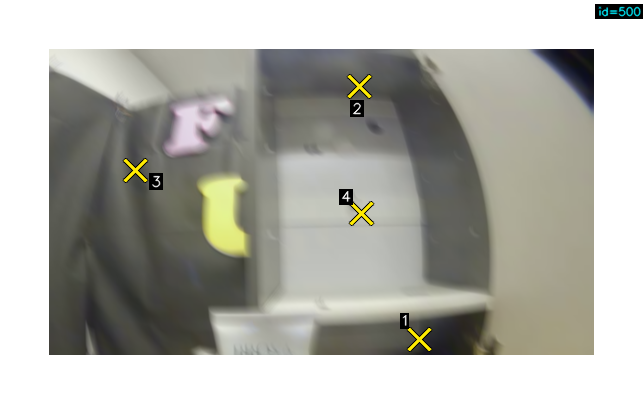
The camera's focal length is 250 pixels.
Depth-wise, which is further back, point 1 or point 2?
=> Point 2
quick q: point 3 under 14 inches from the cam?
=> No
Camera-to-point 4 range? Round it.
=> 25 inches
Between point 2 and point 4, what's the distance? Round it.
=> 18 inches
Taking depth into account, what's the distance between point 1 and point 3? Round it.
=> 51 inches
